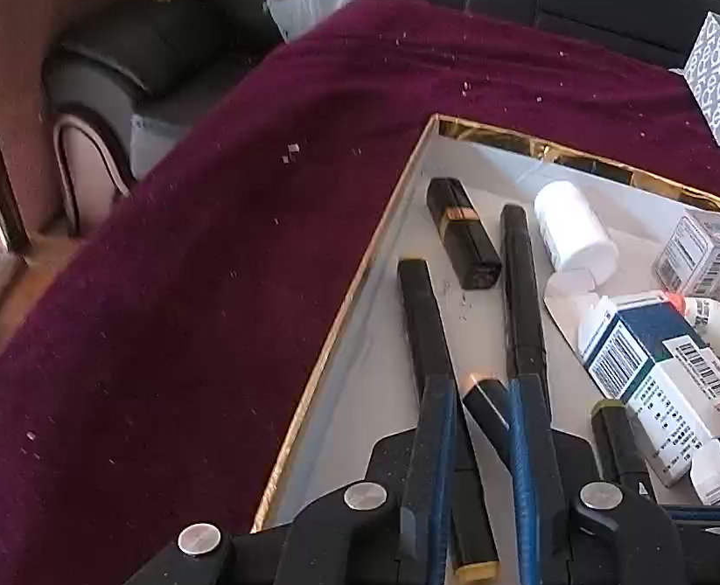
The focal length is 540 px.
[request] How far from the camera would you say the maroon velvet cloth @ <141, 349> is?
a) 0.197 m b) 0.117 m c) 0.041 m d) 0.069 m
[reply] a
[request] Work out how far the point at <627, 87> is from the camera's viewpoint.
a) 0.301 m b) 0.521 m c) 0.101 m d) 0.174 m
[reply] b
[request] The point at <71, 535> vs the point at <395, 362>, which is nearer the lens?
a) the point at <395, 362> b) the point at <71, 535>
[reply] b
